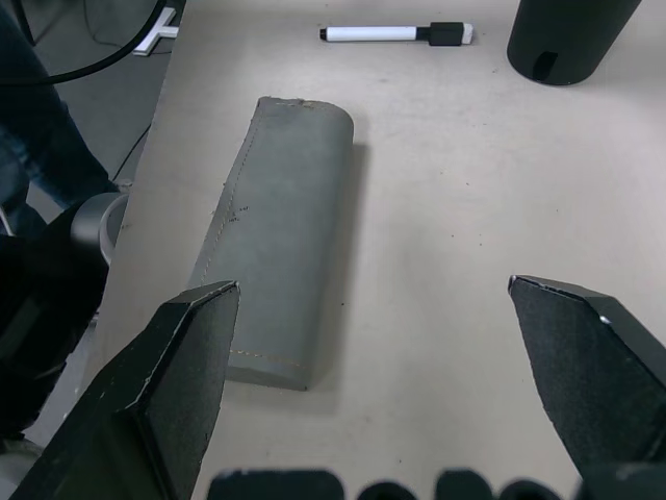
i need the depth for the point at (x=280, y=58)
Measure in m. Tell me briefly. I'd say 0.308 m.
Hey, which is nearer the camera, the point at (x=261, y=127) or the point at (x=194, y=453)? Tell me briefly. That would be the point at (x=194, y=453).
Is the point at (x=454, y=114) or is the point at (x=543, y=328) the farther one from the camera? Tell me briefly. Looks like the point at (x=454, y=114).
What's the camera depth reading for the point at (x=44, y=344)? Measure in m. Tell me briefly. It's about 0.311 m away.
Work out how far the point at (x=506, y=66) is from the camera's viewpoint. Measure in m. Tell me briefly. Somewhere near 0.293 m.
